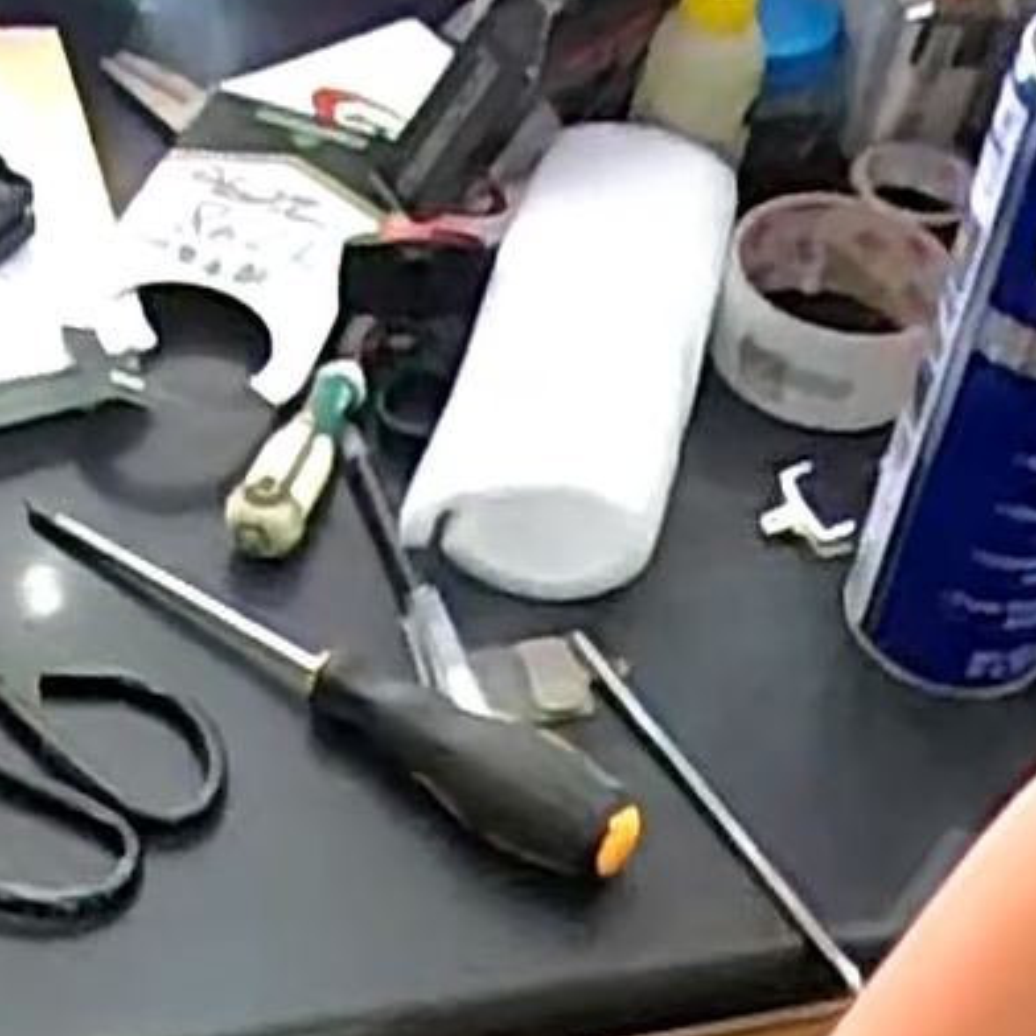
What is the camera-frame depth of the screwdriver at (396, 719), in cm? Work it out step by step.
Edge pixels: (33, 524), (643, 829)
Physical size across the line of sight ≈ 20.5 cm
Size in the image = √((643 - 33)² + (829 - 524)²) = 682 px
Focal length ≈ 2050 px
Distance = focal length · physical size / size in the image = 2050 · 20.5 / 682 = 61.6 cm
